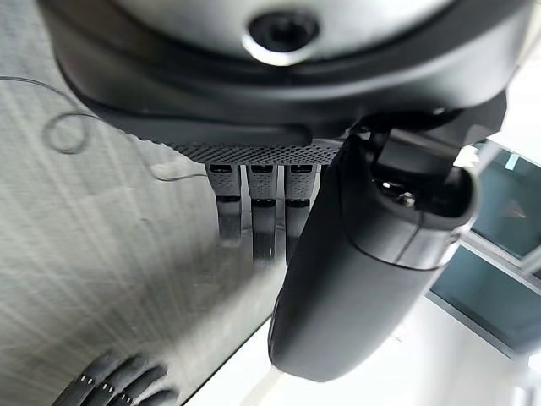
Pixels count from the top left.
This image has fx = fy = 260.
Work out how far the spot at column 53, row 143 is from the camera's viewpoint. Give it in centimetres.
55.5
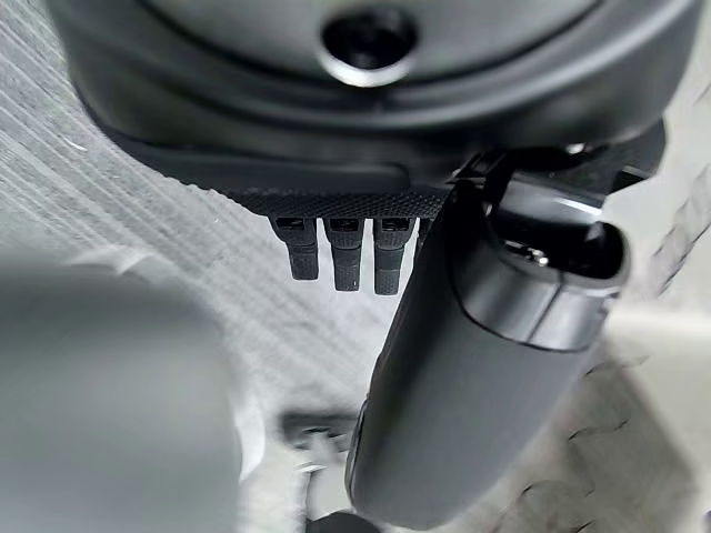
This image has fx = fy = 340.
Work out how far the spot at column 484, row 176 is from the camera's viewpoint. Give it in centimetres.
6.4
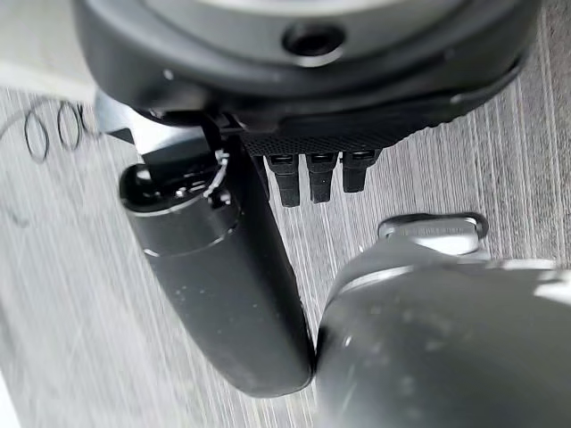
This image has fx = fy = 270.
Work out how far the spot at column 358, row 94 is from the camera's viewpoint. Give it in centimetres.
5.3
